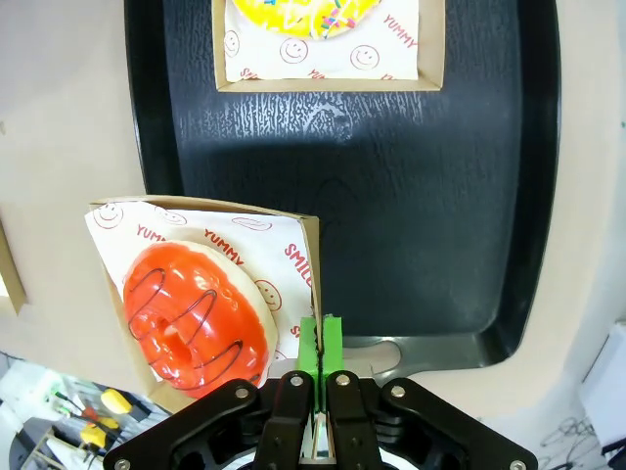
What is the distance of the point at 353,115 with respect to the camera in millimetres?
220

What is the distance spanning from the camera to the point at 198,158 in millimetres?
246

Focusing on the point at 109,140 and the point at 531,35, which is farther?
the point at 109,140

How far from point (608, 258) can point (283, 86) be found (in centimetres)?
140.5

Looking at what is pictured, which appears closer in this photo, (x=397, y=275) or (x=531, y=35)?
(x=531, y=35)

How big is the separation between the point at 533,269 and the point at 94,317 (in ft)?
1.41

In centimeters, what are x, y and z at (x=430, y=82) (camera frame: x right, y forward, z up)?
(6.5, 18.3, 9.2)

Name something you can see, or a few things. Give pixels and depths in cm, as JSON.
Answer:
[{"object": "glossy red iced donut", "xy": [226, 303], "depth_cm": 13.4}]

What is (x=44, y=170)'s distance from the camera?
0.27 m

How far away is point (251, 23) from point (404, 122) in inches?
4.54

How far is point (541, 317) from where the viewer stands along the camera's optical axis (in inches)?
10.66

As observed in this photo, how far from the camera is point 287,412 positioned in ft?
0.28

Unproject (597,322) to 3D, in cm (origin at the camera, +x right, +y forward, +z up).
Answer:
(118.0, 114.4, -33.6)

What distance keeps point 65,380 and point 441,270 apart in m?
0.84

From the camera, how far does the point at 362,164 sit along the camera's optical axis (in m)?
0.23

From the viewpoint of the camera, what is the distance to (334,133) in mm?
227

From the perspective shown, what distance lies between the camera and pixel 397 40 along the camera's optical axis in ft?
0.61

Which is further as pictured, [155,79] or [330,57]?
[155,79]
